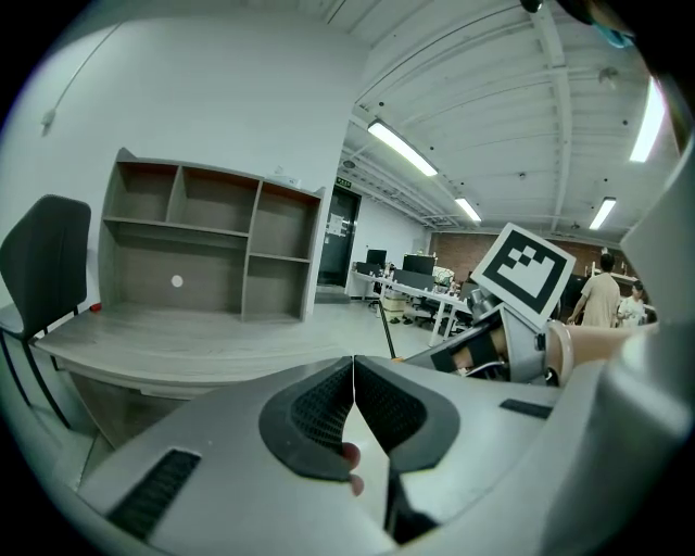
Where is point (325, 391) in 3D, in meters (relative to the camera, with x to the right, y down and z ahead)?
(-0.013, 0.061, 0.075)

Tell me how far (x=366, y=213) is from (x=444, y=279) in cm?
239.4

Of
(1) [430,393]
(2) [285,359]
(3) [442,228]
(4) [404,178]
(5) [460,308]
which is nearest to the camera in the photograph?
(1) [430,393]

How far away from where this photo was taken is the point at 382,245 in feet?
14.17

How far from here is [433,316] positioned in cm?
320.6

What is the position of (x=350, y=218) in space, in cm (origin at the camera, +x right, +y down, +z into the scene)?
(-0.2, -140.7, 386.0)

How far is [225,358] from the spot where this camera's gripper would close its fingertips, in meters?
0.45

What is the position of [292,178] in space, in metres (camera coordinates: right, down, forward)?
(-0.235, -0.400, 0.591)

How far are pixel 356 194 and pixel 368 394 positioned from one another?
13.726ft

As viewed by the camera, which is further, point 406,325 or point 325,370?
point 406,325

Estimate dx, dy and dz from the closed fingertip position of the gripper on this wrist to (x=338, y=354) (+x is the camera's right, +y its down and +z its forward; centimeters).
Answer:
(-4.7, 20.2, 39.4)

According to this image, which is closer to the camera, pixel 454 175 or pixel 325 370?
pixel 325 370

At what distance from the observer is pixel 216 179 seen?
1.616 ft

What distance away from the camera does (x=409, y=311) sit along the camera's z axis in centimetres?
375.3

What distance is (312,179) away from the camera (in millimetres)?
729

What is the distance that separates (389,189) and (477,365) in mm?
4087

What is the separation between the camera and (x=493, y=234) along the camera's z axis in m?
3.67

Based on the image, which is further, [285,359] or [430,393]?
[285,359]

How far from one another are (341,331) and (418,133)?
9.824 feet

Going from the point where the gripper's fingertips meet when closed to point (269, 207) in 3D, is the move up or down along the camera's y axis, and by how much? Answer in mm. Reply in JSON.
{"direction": "up", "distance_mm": 360}

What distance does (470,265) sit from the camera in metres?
4.20

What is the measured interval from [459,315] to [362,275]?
6.863 feet

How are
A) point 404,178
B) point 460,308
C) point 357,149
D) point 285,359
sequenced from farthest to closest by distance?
point 404,178
point 357,149
point 460,308
point 285,359

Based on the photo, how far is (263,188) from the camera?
58.5 cm

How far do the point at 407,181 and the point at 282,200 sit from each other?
3.16m

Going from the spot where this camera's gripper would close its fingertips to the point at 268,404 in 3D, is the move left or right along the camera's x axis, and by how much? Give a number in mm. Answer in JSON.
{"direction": "left", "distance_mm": 41}

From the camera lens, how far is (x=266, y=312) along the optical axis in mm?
728
